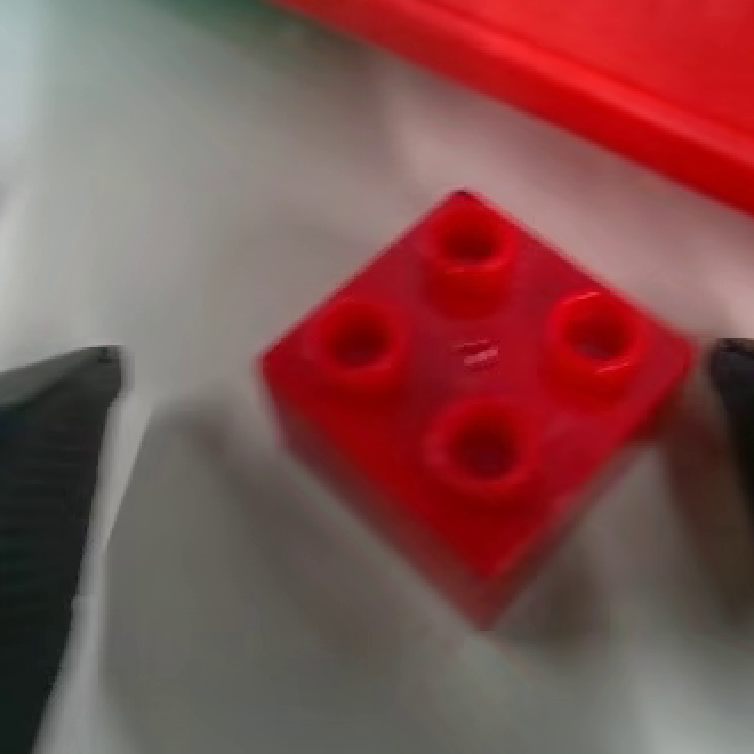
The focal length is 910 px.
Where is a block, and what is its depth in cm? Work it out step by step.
Position in the image: (474, 396)
Opposite edges: (345, 285), (594, 492)
Size in pixels = sqrt((594 - 345)**2 + (492 - 285)**2) = 324 px
Real size ~ 3.2 cm
Distance from the camera = focal length * real size / size in pixels = 910 * 3.2 / 324 = 9.0 cm
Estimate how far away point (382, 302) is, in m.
0.092
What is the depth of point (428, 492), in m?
0.084
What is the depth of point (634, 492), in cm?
10.0
